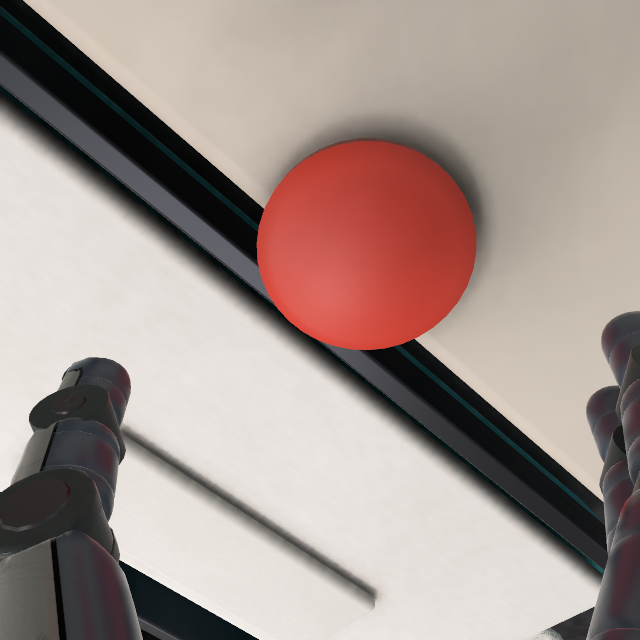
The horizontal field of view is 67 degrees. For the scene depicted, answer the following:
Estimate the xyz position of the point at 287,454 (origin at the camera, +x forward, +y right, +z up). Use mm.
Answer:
(683, -46, -190)

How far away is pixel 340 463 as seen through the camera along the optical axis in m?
0.683

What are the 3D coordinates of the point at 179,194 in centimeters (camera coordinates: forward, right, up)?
(51.6, -15.0, 13.4)

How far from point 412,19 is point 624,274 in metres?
0.135

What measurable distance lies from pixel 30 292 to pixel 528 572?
824 millimetres

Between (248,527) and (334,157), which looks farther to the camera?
(248,527)

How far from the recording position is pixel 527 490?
66.1 cm

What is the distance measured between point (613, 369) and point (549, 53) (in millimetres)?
129

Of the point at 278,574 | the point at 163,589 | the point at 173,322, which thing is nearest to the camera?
the point at 173,322

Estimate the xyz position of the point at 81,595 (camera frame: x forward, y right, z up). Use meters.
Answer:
(0.062, -0.031, -0.035)

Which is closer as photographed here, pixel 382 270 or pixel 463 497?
pixel 382 270

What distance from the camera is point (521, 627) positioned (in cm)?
82.3

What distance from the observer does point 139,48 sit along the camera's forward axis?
0.589ft

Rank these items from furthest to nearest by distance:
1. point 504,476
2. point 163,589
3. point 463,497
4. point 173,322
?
point 163,589, point 463,497, point 504,476, point 173,322

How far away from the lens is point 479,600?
0.799 meters

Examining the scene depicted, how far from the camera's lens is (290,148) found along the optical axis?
0.629 ft

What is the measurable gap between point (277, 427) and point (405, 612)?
1.446 ft

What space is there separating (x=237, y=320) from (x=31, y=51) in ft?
1.162

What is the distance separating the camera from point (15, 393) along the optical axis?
0.668 meters

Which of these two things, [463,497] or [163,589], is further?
[163,589]

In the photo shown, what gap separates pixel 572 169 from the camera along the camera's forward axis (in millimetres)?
188

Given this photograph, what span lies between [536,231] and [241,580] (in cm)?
76.6

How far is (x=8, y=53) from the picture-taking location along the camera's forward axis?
0.465 meters
